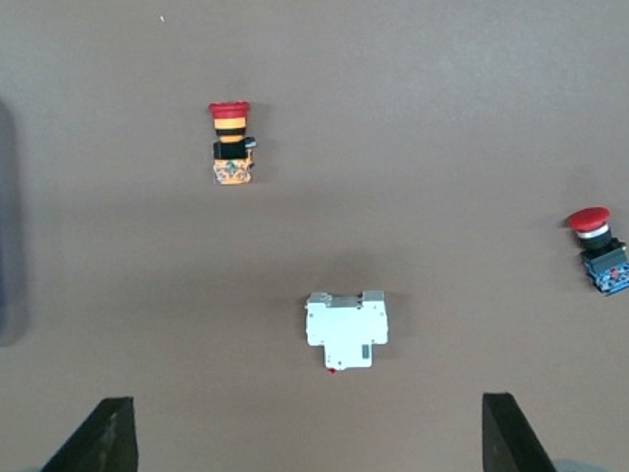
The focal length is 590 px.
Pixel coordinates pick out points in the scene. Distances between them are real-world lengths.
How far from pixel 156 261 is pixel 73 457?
50.1 centimetres

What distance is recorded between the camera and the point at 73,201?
0.608 metres

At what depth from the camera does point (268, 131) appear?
57.4cm

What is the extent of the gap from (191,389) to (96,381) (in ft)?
0.333

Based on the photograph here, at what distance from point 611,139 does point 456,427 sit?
0.329m

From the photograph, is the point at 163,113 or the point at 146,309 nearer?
the point at 163,113

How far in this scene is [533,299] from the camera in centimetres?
58.1

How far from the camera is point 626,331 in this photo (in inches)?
22.75

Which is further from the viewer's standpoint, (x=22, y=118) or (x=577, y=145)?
(x=22, y=118)

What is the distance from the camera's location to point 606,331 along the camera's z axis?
580 mm

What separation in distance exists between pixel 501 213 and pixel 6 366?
541 mm

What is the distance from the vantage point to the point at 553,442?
609 mm

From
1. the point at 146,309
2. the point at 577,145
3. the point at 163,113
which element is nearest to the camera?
the point at 577,145

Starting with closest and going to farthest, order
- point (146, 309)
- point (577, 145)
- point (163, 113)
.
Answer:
point (577, 145) → point (163, 113) → point (146, 309)

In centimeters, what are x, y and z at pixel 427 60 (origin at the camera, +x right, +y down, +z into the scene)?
(10.7, -16.7, 54.4)

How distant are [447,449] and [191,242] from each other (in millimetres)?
340

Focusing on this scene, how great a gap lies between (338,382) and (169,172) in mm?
274

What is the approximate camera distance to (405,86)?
551mm

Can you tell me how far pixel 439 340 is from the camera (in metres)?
0.600

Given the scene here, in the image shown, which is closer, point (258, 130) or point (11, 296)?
point (258, 130)

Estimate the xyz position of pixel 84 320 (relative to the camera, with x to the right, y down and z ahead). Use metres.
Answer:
(-0.238, 0.087, 0.634)

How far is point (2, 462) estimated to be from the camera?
0.678m

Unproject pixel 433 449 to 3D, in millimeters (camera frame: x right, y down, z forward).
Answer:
(124, 222, 624)
